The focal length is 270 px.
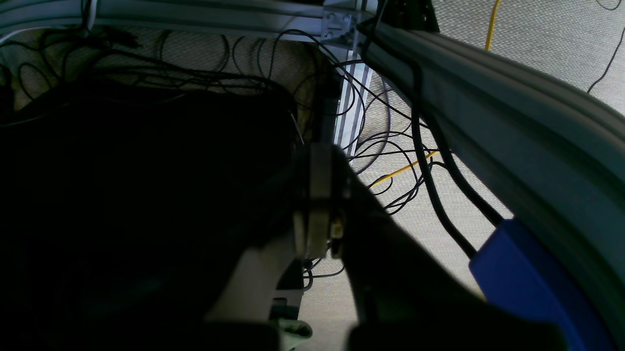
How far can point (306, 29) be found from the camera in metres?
0.467

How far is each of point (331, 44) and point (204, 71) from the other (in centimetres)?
25.4

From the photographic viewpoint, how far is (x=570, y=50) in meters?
0.580

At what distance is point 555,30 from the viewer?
0.557m

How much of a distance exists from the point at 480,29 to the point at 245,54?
1.602 ft

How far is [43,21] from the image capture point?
438 mm

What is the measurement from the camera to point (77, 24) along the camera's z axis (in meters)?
0.454

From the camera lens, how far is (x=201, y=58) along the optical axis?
0.511m

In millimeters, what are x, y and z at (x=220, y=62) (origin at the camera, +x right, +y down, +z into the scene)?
(-190, -227, 516)

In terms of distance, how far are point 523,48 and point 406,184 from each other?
388mm

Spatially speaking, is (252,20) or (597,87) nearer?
(252,20)

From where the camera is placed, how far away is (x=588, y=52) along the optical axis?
0.583 meters

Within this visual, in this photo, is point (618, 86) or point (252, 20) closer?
point (252, 20)

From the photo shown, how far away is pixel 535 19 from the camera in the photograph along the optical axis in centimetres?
54.3

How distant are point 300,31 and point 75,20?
387mm

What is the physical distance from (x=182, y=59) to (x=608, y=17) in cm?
88.5

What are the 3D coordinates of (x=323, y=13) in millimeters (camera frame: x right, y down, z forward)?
(11, -281, 450)

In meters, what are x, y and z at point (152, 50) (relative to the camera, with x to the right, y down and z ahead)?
(-0.311, -0.242, 0.497)

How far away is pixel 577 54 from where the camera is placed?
58.5 centimetres

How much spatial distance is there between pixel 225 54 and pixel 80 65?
11.02 inches
